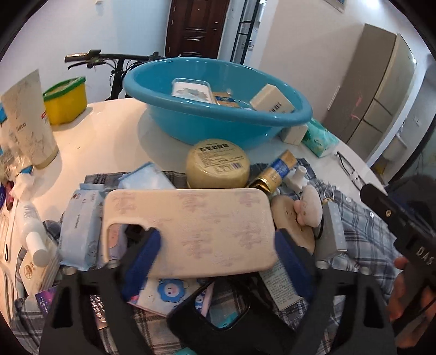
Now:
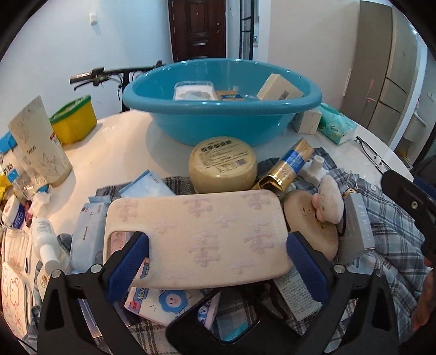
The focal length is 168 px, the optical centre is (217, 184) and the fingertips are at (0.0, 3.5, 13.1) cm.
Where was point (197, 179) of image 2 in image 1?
[195, 176]
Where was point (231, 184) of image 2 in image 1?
[226, 184]
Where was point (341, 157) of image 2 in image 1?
[321, 168]
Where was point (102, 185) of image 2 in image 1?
[92, 172]
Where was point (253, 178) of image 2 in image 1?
[246, 181]
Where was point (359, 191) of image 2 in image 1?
[335, 201]
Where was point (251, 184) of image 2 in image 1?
[243, 185]
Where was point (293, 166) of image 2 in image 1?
[279, 173]
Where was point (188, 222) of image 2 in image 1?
[184, 216]
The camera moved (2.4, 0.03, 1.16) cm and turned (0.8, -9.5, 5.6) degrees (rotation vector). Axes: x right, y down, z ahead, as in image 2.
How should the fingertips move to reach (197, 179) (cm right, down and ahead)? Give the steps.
In image 1: (195, 176)
Lens distortion: small
Corrected for the turn = (195, 176) rotated by (-0.8, 9.5, -5.6) degrees = (222, 179)
Parallax in x = 222 − 197 = 25 px
Pixels from centre = 222 − 217 = 5 px
Depth = (focal length × move right − pixels from centre × move ahead) ÷ parallax = (168 × 2.4 − 5 × 1.16) ÷ 25 = (403.2 − 5.8) ÷ 25 = 397.4 ÷ 25 = 15.9 cm
Right of the camera = (x − centre x) × depth ÷ focal length = (197 − 217) × 15.9 ÷ 168 = -1.9 cm
Down from the camera = (y − centre y) × depth ÷ focal length = (179 − 184) × 15.9 ÷ 168 = -0.5 cm
Offset = (right, down, depth) − fingertips = (-1.9, -0.5, 15.9) − (0.0, 3.5, 13.1) = (-1.9, -4.0, 2.8) cm
Between the fingers? no
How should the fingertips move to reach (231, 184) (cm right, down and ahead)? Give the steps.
In image 1: (226, 184)
Lens distortion: small
Corrected for the turn = (226, 184) rotated by (-0.8, 9.5, -5.6) degrees = (254, 184)
Parallax in x = 254 − 231 = 23 px
Pixels from centre = 254 − 217 = 37 px
Depth = (focal length × move right − pixels from centre × move ahead) ÷ parallax = (168 × 2.4 − 37 × 1.16) ÷ 23 = (403.2 − 42.92) ÷ 23 = 360.28 ÷ 23 = 15.7 cm
Right of the camera = (x − centre x) × depth ÷ focal length = (231 − 217) × 15.7 ÷ 168 = 1.3 cm
Down from the camera = (y − centre y) × depth ÷ focal length = (184 − 184) × 15.7 ÷ 168 = 0.0 cm
Offset = (right, down, depth) − fingertips = (1.3, 0.0, 15.7) − (0.0, 3.5, 13.1) = (1.3, -3.5, 2.6) cm
Between the fingers? no
